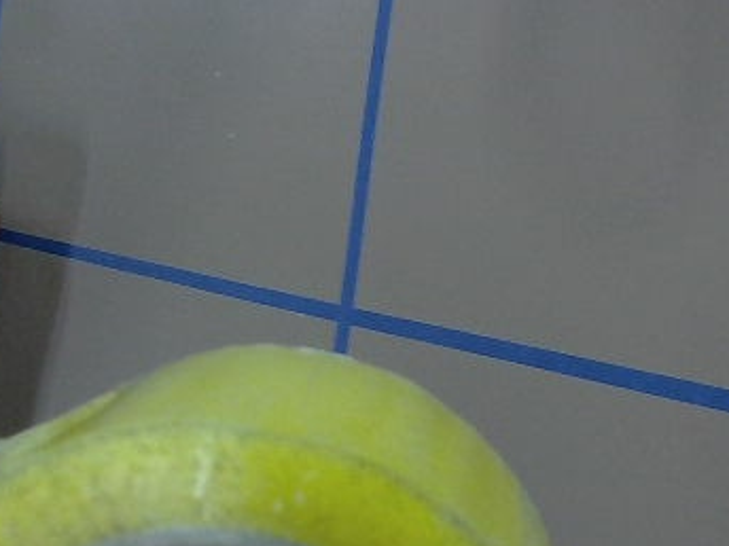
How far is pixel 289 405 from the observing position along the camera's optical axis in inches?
4.79

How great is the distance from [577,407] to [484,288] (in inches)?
3.11

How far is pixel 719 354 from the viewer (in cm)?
43.1

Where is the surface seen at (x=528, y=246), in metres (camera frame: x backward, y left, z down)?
(-0.493, -0.084, -0.013)

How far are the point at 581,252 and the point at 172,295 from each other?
29.5cm

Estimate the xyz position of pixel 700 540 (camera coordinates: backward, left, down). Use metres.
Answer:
(-0.433, -0.150, 0.119)

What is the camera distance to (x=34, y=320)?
747 millimetres

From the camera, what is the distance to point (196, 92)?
654mm

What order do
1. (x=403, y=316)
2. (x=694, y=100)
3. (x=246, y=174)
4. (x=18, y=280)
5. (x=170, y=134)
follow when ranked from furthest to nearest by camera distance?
1. (x=18, y=280)
2. (x=170, y=134)
3. (x=246, y=174)
4. (x=403, y=316)
5. (x=694, y=100)

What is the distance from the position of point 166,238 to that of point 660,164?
345mm

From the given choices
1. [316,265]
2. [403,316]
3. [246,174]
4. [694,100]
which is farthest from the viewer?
[246,174]

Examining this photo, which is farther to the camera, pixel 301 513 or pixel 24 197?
pixel 24 197

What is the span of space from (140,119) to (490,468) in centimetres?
59.1

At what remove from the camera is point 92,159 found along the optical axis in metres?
0.72

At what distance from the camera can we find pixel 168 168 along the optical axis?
0.67 meters

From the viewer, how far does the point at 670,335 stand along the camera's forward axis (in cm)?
44.5

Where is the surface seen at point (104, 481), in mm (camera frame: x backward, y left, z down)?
(-113, 29, 23)

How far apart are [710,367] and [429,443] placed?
34.0 cm

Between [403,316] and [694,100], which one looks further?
[403,316]

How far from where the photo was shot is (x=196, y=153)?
650 millimetres

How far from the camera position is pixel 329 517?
0.365ft

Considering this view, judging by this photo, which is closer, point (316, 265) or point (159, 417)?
point (159, 417)

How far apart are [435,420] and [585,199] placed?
1.167 ft
